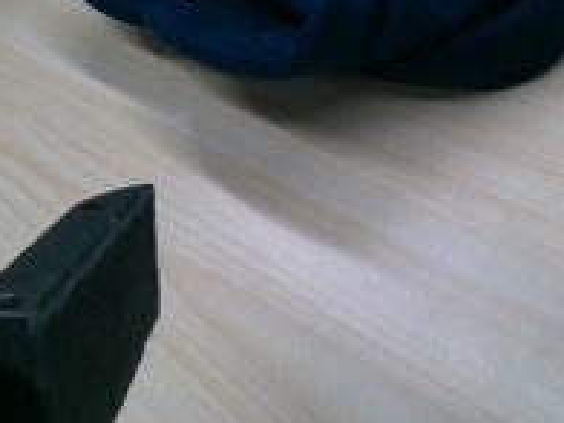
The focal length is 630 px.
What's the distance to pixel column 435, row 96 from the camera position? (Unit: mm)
197 mm
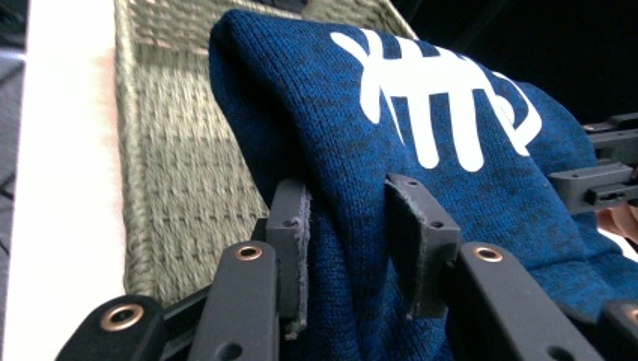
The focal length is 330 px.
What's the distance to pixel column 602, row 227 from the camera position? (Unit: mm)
238 mm
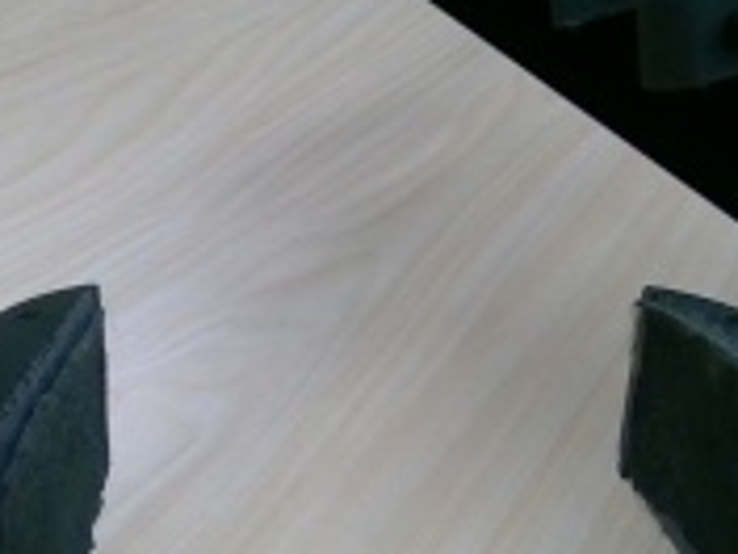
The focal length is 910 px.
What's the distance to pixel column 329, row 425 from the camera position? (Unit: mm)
322 mm
